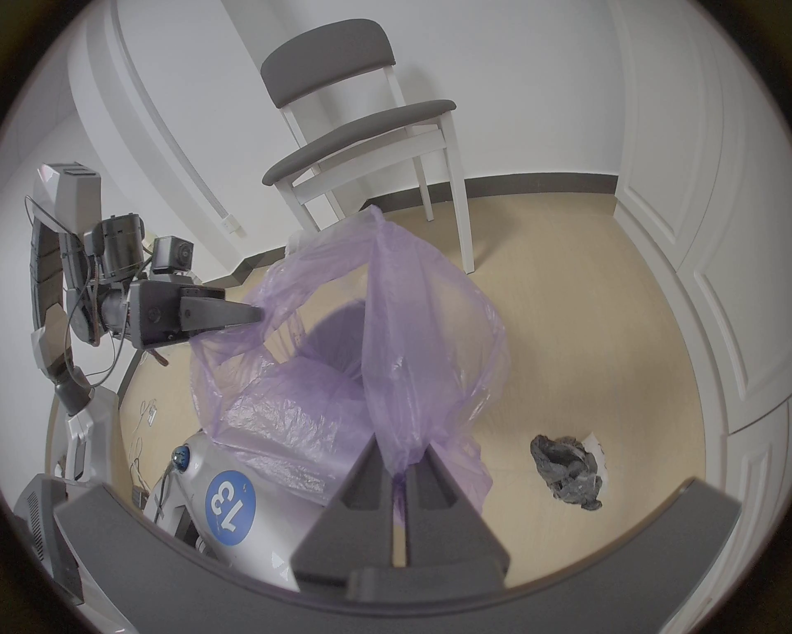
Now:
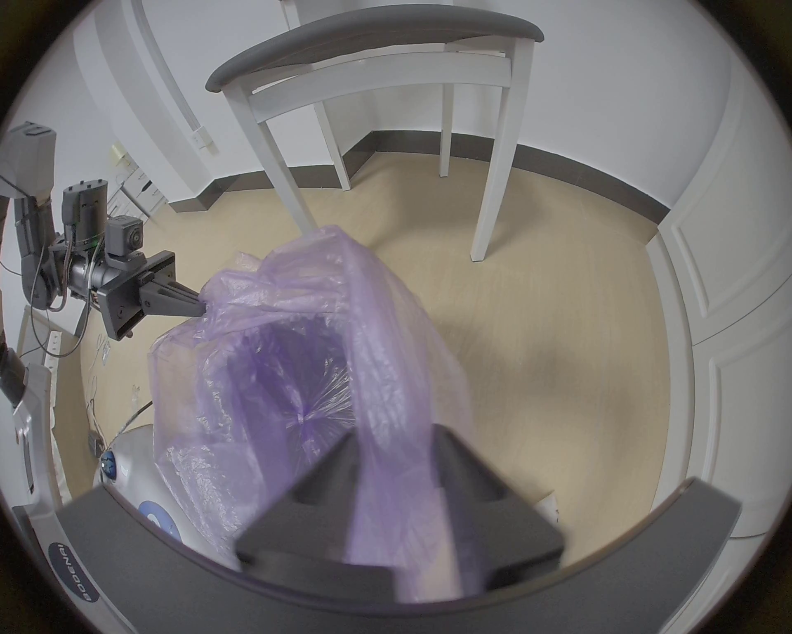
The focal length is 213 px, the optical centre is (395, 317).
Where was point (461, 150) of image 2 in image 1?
[438, 196]
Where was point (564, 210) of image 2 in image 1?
[532, 215]
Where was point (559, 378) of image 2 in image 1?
[561, 338]
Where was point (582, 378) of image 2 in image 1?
[582, 333]
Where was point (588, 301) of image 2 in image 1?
[570, 275]
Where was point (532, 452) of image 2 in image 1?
[558, 402]
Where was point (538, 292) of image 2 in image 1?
[524, 281]
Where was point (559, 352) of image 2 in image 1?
[555, 319]
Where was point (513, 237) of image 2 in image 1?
[495, 249]
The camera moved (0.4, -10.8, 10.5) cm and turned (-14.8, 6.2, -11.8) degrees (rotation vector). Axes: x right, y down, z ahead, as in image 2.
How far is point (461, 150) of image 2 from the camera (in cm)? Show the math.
Match in image 1: (438, 196)
Lens distortion: too large to triangulate
Depth ≈ 63.1 cm
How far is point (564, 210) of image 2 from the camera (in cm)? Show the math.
Match in image 1: (532, 215)
Lens distortion: too large to triangulate
Depth ≈ 50.5 cm
